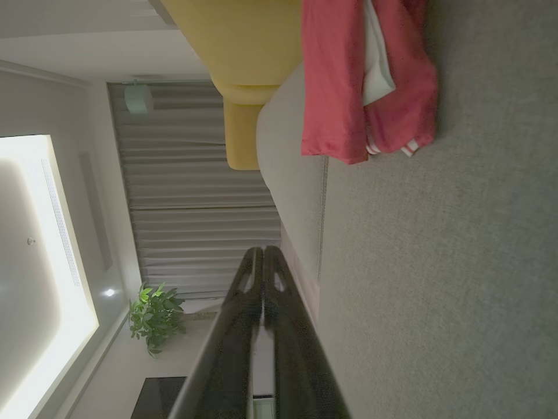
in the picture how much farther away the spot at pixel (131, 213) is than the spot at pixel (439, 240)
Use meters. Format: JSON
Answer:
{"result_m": 3.66}
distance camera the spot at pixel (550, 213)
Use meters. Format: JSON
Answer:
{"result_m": 0.11}
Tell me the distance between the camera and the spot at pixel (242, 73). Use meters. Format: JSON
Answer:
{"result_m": 1.17}
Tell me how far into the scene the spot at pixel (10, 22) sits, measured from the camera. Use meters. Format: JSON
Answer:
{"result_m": 1.49}
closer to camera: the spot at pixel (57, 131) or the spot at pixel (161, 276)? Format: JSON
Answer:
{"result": "spot at pixel (57, 131)"}
